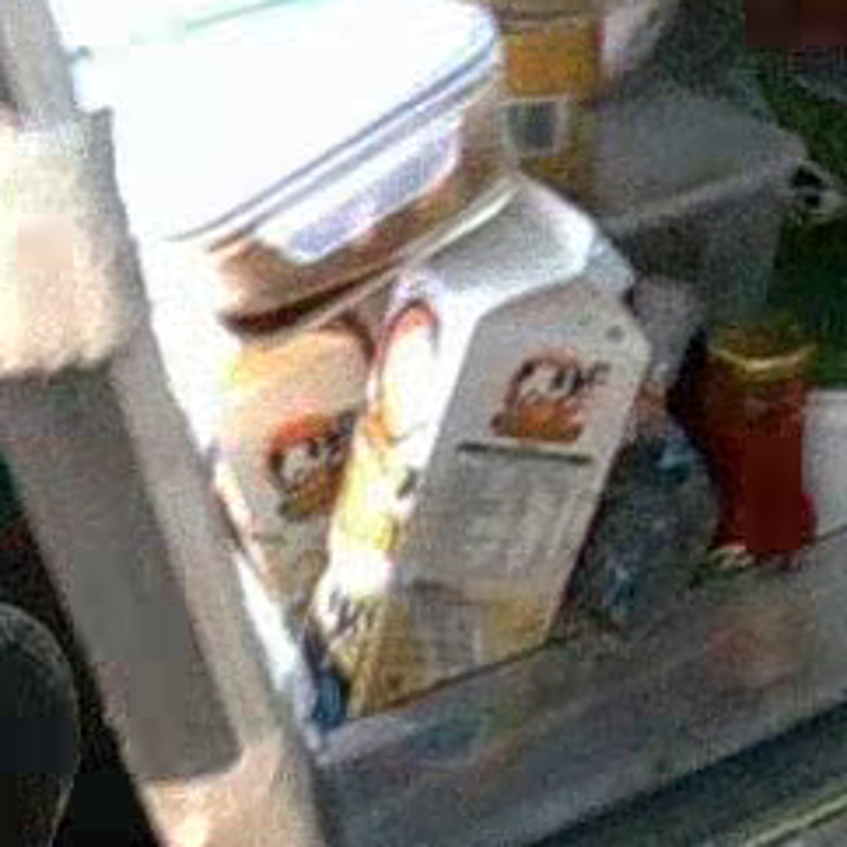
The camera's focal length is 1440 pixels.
1. Measure the width of the white milk carton at (505, 376) from the image.
A. 89 millimetres
B. 147 millimetres
A. 89 millimetres
2. Can you tell how far the red-lidded jar is from the camera?
A. 324 millimetres
B. 527 millimetres
B. 527 millimetres
3. Please estimate the real-world length of the white milk carton at (505, 376), taking its longest visible dimension.
A. 83 millimetres
B. 181 millimetres
C. 38 millimetres
D. 18 millimetres
B. 181 millimetres
4. Measure how far the white milk carton at (505, 376) and the red-lidded jar at (747, 397) are from each other.
A. 111 millimetres
B. 76 millimetres
A. 111 millimetres
